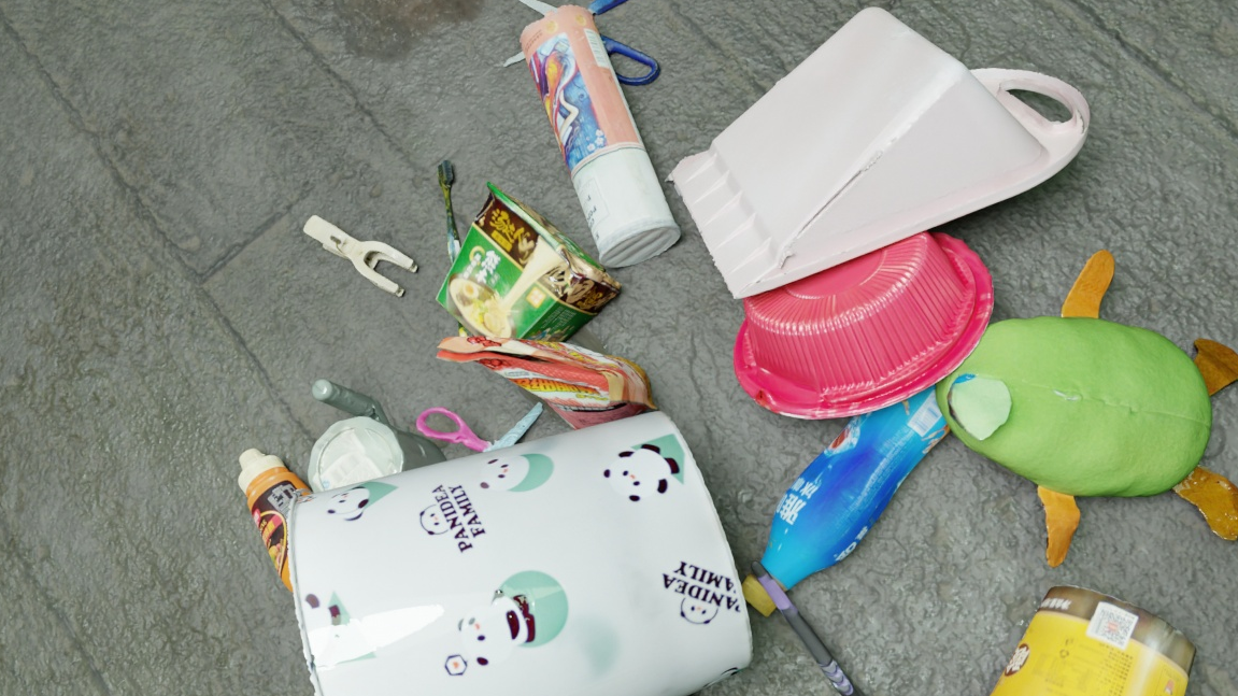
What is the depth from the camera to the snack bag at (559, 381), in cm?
72.5
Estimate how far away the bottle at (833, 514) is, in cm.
73.8
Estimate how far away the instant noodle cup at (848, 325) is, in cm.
71.7
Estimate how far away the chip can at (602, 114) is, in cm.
83.3
